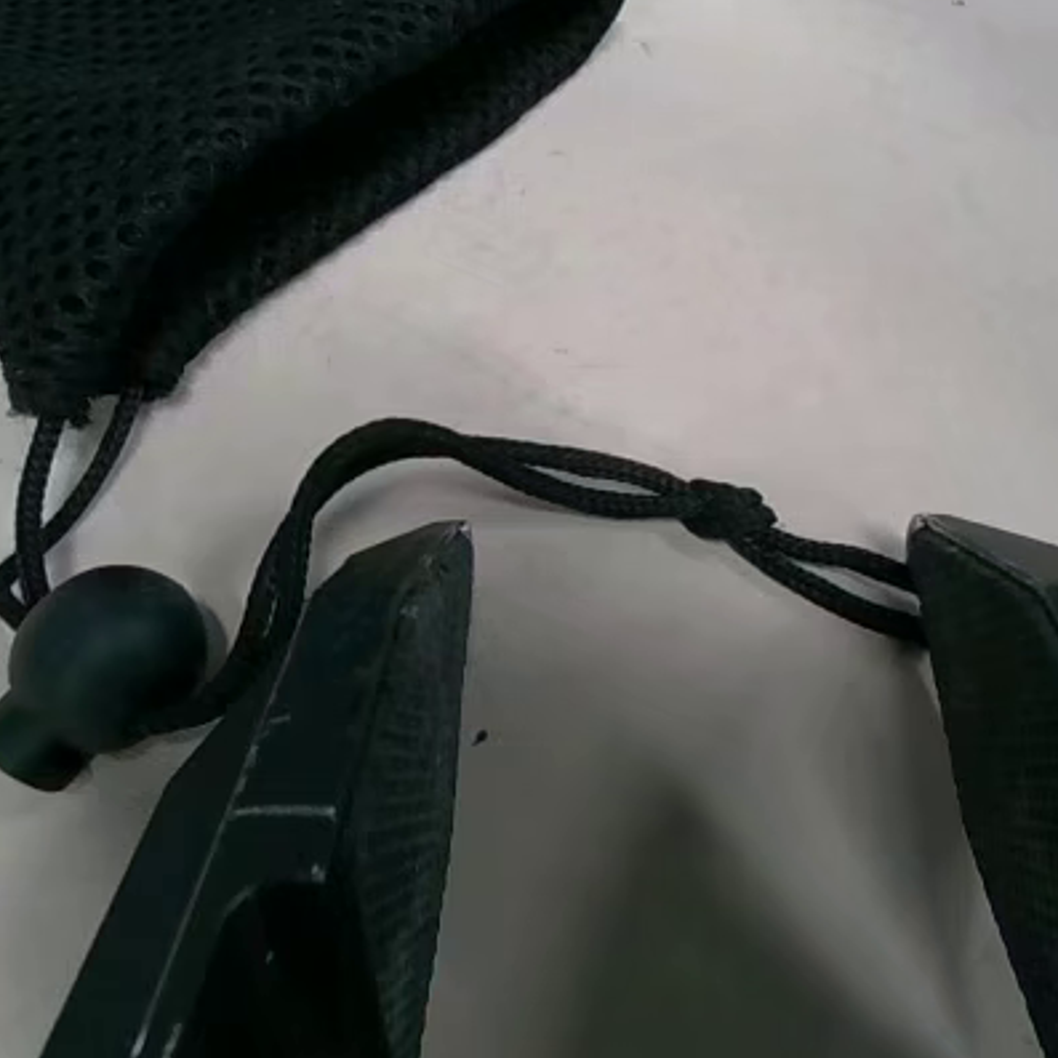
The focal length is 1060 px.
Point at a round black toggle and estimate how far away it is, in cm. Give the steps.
Pixel: (86, 670)
Opposite edges: (29, 616), (148, 734)
Size in the image = √((148 − 29)² + (734 − 616)²) = 168 px
True size ≈ 1.4 cm
Distance from the camera = focal length × true size / size in the image = 1060 × 1.4 / 168 = 8.8 cm
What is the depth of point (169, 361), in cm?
11.3
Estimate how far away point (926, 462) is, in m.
0.114
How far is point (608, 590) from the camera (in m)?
0.107
